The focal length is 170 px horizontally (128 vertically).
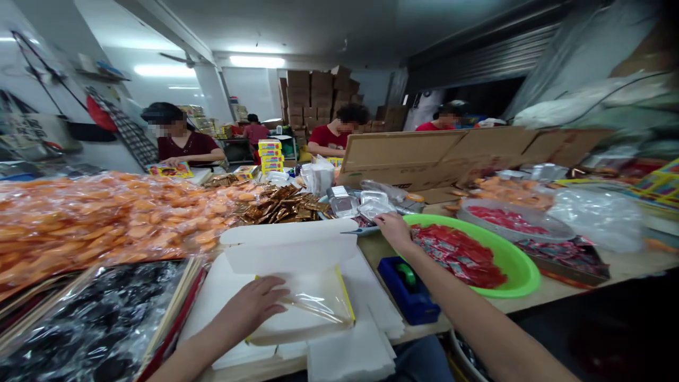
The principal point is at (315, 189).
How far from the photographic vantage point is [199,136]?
1.216 meters

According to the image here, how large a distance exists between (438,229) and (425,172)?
0.357m

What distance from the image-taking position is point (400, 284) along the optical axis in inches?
14.71

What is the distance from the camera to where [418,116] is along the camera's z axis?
6.472 m

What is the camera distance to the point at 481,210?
0.617 metres

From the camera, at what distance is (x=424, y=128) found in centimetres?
154.3

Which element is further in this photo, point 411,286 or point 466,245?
point 466,245

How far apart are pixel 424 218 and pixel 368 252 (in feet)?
0.801

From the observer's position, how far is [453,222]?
0.536 m

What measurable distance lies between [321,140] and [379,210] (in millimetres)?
929

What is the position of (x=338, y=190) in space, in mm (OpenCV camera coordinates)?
(86, 5, 614)

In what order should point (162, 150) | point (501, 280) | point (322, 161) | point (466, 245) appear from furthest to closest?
point (162, 150) → point (322, 161) → point (466, 245) → point (501, 280)

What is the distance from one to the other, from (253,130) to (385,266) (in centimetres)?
304.6

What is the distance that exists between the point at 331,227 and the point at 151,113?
53.62 inches

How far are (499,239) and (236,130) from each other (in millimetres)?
4174

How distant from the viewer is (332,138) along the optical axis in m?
1.290

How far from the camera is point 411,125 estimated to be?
25.288ft

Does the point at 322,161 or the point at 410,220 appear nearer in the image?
the point at 410,220

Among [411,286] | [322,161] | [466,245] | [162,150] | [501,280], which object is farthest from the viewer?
[162,150]

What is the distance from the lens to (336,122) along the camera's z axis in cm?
127.4

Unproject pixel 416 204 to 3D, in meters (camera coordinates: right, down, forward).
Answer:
(0.396, 0.075, 0.647)

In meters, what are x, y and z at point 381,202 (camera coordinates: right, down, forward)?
(0.249, 0.063, 0.625)
